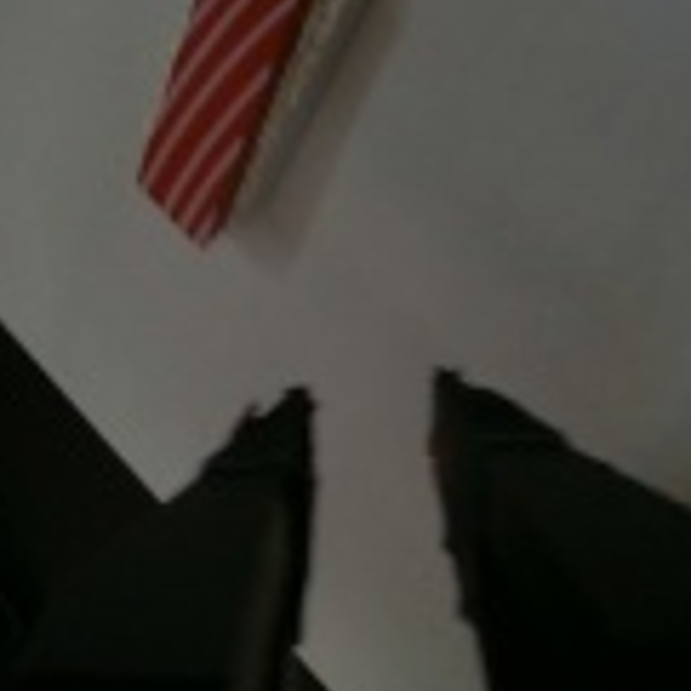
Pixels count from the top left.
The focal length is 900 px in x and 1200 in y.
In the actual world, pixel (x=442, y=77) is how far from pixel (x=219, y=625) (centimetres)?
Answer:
Looks like 18.4 cm.
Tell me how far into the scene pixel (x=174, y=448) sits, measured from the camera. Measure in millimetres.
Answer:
About 327 mm from the camera.
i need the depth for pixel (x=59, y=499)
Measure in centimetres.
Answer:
Somewhere near 36.6 cm.
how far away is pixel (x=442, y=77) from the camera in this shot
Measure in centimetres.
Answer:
It's roughly 24.6 cm from the lens.
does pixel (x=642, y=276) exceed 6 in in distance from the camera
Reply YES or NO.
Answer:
YES.
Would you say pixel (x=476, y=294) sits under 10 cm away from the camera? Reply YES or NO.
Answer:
NO.
